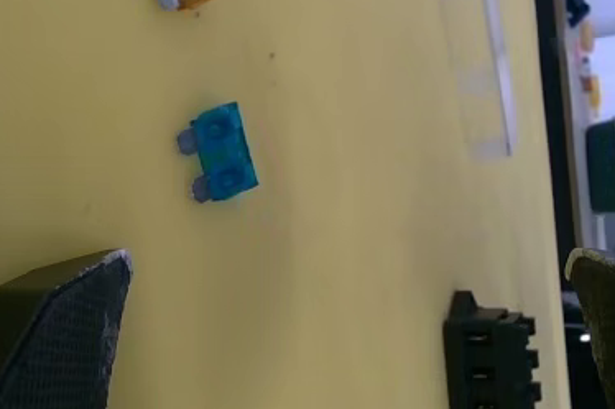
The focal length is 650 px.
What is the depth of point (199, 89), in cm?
12.7
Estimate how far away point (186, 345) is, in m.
0.113
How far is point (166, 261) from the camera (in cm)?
11.2
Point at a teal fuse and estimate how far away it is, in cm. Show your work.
Pixel: (224, 151)
Endpoints: (204, 113), (229, 198)
Span in pixels = √((229 - 204)² + (198 - 113)²) = 89 px
True span ≈ 1.7 cm
Distance from the camera = focal length · true span / span in pixels = 650 · 1.7 / 89 = 12.4 cm
